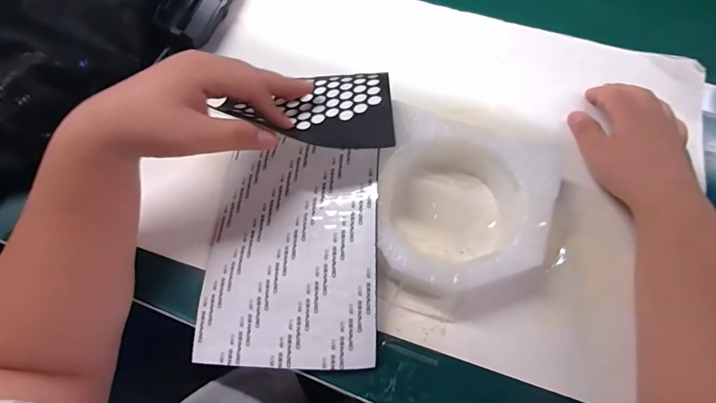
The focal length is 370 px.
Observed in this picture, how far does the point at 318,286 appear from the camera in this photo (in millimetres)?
267

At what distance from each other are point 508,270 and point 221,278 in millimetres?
210

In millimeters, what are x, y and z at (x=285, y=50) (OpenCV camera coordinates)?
(-83, -171, 422)

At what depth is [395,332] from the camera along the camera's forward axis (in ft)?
0.903

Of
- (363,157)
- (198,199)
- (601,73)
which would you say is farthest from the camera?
(601,73)

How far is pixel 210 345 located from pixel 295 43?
0.330m

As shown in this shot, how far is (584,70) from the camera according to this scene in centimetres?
37.5

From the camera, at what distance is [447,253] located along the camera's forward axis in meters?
0.300

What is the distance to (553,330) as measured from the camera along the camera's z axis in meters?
0.285

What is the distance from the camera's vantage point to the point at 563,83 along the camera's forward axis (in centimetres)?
36.9

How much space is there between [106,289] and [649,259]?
0.395 metres

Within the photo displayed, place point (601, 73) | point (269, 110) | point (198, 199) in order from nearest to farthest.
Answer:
point (269, 110), point (198, 199), point (601, 73)

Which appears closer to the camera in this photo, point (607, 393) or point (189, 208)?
point (607, 393)

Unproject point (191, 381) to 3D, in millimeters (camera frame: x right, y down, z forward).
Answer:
(-200, 216, 446)

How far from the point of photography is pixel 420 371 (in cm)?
26.6

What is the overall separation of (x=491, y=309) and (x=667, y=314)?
11.5 centimetres

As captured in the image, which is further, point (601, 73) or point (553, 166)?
point (601, 73)

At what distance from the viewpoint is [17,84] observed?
293mm

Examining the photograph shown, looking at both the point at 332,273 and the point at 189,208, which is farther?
the point at 189,208

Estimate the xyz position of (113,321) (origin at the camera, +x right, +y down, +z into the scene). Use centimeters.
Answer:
(-18.0, 8.8, 27.3)

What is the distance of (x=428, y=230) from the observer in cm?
31.2

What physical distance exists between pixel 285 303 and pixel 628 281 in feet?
0.859

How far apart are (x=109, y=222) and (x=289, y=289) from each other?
128 mm
